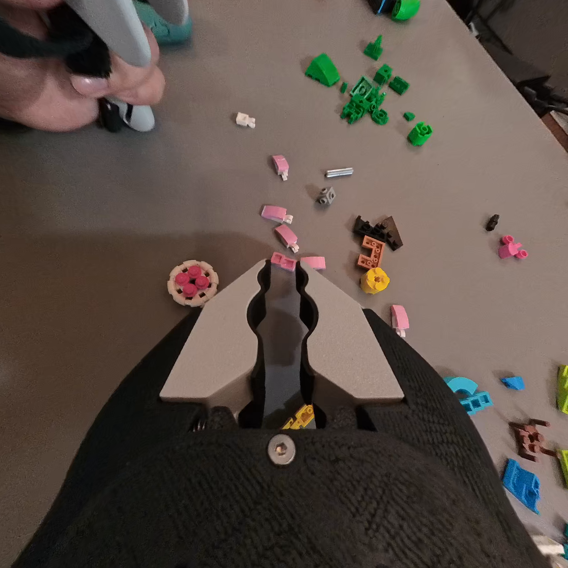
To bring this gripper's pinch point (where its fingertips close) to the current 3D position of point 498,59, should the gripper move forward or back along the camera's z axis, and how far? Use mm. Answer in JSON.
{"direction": "forward", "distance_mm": 138}

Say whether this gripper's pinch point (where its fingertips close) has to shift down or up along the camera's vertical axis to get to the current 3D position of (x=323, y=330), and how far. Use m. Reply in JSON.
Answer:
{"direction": "down", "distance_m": 0.030}

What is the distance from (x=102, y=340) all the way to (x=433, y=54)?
0.405 m

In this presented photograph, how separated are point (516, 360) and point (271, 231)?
0.648 ft

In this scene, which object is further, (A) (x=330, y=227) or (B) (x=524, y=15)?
(B) (x=524, y=15)

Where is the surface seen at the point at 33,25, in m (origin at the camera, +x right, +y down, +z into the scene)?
(-0.102, -0.105, 0.097)

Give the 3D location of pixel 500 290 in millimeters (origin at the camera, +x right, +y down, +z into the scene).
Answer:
(168, 5, 185)

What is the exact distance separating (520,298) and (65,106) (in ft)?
1.107

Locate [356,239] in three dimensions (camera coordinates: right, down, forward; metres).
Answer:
(0.054, -0.033, 0.177)

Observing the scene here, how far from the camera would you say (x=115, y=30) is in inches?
3.39

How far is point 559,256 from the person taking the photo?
205 mm

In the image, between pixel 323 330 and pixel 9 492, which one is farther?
pixel 9 492

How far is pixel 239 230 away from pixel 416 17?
1.131 ft

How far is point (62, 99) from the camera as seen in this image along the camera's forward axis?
0.451 feet

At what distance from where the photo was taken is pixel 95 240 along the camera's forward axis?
0.475 feet

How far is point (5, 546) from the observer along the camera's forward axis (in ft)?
0.335

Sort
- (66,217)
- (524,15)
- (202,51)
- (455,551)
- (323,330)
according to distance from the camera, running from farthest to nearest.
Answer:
(524,15), (202,51), (66,217), (323,330), (455,551)

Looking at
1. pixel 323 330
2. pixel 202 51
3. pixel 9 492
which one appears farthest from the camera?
pixel 202 51

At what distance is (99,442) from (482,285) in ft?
0.777

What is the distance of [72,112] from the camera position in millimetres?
146

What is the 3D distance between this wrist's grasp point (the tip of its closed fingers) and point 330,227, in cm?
5.0

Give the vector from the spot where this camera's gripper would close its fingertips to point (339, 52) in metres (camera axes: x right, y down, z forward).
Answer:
(0.055, -0.213, 0.080)

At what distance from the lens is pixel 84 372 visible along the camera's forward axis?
0.410 ft

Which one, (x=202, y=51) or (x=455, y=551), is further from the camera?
(x=202, y=51)

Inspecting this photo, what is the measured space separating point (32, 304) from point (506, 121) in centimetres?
42.5

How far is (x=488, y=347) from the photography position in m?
0.169

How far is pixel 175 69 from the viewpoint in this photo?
19.4cm
